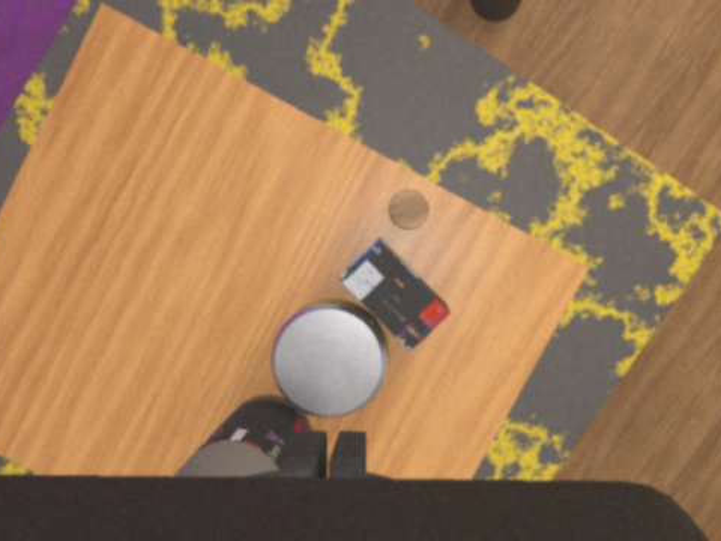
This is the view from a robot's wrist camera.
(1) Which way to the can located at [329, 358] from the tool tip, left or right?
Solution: Left.
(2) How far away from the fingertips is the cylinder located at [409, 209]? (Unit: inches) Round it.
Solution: 13 inches.
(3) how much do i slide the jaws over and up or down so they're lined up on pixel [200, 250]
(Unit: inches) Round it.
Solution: Left by 6 inches, up by 1 inch.
